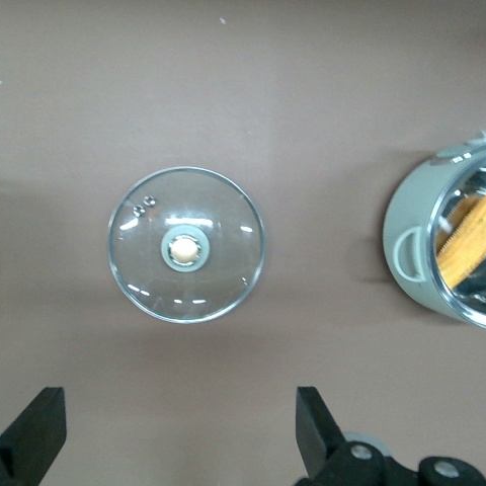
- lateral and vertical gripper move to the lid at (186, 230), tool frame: Left 2.0 cm; up 5.1 cm.
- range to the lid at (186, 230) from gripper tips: 42.7 cm.
